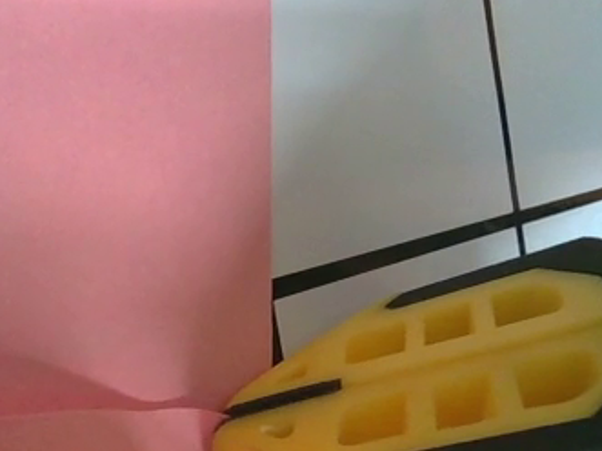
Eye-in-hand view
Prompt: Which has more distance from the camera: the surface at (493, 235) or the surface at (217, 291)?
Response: surface at (493, 235)

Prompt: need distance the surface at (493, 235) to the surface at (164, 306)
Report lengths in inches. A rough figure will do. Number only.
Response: 4

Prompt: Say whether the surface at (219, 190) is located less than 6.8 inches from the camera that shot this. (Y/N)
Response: Y

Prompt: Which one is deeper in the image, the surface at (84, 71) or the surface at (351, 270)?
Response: surface at (351, 270)

